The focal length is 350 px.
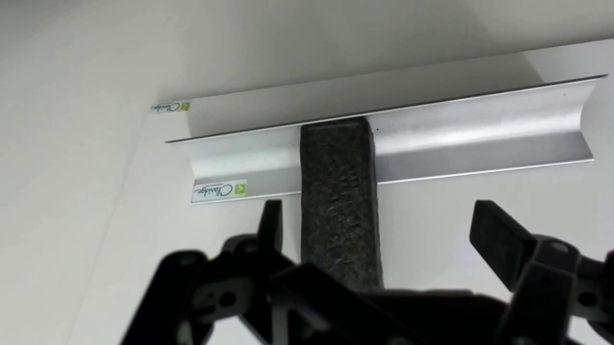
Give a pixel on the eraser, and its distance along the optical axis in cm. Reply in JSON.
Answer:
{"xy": [337, 191], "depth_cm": 23.2}

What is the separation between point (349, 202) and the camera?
0.23 m

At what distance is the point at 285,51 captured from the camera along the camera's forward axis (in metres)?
0.40

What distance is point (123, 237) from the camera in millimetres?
314

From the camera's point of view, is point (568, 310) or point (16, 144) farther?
point (16, 144)

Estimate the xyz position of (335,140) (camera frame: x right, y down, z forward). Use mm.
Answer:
(18, -24, 244)

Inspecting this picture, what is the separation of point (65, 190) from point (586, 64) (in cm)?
50.2

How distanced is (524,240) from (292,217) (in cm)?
17.9

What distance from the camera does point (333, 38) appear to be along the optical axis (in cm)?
39.2

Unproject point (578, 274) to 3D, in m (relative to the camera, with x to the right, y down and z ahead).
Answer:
(0.082, 0.031, 0.108)

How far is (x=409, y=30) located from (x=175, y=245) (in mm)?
314

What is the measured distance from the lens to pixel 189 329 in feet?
0.27

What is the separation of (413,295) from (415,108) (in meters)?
0.18

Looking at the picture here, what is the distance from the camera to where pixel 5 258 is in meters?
0.34

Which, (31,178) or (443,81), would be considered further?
(31,178)

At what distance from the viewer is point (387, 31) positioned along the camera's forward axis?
1.242 ft

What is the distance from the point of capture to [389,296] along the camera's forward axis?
0.09m

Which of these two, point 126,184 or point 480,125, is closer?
point 480,125
